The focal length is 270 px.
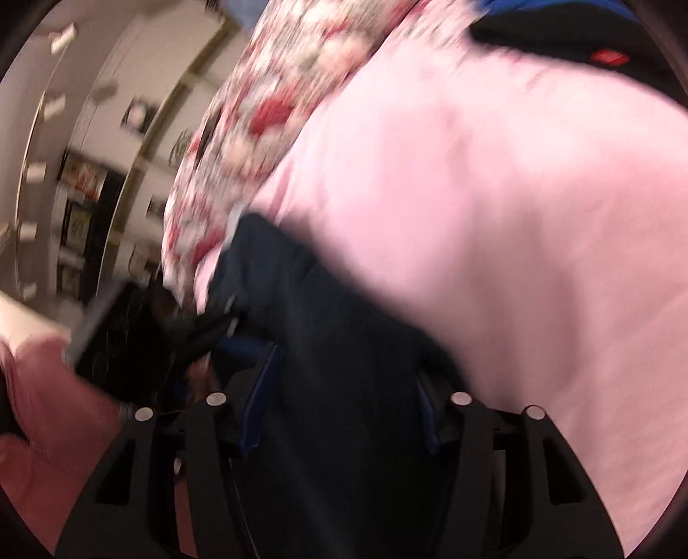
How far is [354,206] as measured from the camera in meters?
0.21

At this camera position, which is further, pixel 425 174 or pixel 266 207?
pixel 266 207

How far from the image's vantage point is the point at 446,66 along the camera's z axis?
0.572 ft

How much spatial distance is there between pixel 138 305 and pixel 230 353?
0.09m

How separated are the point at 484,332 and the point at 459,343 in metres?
0.01

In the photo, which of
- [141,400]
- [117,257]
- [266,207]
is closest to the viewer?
[141,400]

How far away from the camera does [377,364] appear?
0.424ft

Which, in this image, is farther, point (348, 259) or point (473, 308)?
point (348, 259)

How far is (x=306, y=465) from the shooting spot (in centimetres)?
12.3

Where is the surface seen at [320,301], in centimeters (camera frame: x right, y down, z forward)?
(-1.3, 1.3, 17.0)

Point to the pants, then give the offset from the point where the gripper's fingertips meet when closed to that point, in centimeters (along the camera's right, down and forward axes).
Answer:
[327, 344], offset (-0.9, 0.1, 2.3)

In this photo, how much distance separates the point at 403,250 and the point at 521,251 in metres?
0.07

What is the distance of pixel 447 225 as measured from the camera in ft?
0.46

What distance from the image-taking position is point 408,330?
12.8 cm

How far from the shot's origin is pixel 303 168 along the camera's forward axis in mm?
327

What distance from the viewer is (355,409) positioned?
0.419ft

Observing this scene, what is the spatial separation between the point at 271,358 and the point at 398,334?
6.3cm

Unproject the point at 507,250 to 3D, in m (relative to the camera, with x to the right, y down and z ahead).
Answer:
(0.081, -0.015, 0.110)
